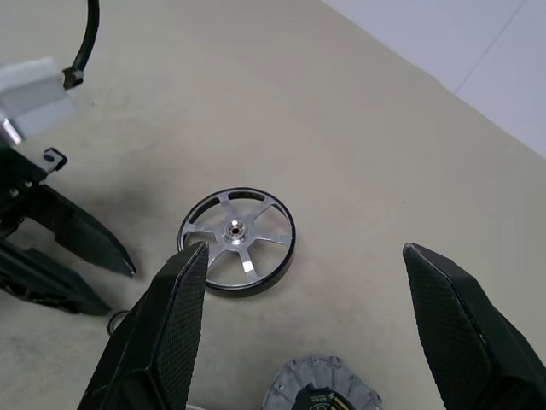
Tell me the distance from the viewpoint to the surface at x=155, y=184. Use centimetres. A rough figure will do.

~28 cm

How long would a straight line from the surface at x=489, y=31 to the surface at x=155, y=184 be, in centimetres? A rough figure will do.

~48 cm

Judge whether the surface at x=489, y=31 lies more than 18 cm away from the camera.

yes

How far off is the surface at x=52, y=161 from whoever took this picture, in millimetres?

~199 mm

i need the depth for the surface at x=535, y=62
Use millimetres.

~427 mm

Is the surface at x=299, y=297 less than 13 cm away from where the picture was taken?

no

